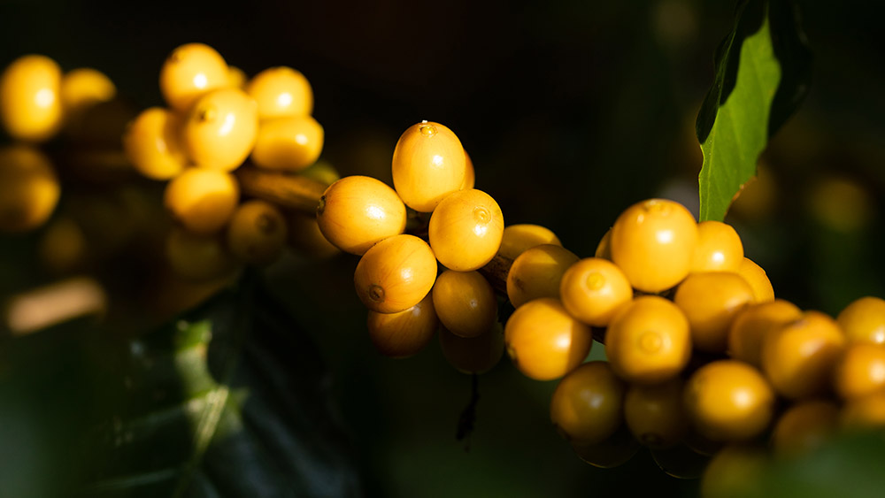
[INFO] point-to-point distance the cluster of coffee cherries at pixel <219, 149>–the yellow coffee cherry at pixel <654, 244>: 3.3 inches
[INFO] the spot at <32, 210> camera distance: 8.7 inches
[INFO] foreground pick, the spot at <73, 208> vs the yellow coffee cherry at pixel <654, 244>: The yellow coffee cherry at pixel <654, 244>
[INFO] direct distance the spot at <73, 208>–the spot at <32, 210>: 0.7 inches
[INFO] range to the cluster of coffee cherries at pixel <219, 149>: 7.3 inches
